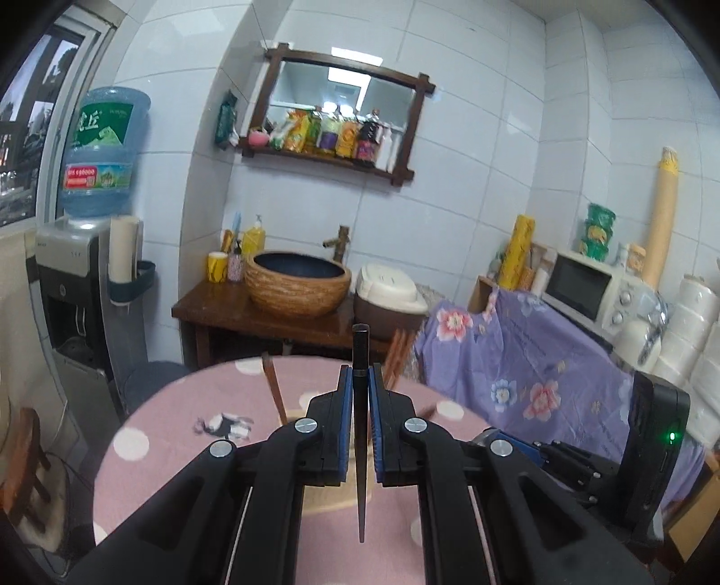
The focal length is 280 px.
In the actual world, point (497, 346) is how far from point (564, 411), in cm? Around 39.2 cm.
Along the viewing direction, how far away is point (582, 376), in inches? Close to 25.7 in.
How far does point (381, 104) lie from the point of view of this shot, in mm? Roughly 1020 mm from the viewpoint.
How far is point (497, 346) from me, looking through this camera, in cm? Roughly 98.5 cm.
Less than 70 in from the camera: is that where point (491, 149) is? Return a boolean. true
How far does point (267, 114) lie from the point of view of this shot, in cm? That's 96.7 cm.
